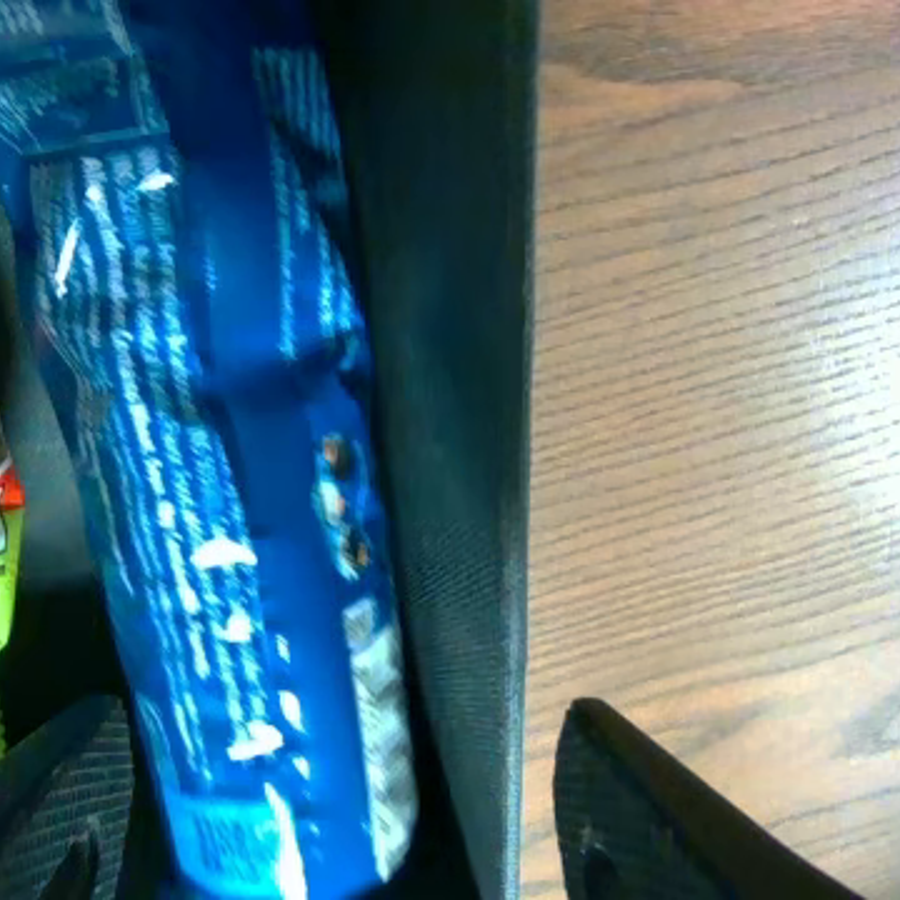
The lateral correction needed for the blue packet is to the left.
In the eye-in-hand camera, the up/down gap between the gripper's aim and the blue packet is 6.2 centimetres up.
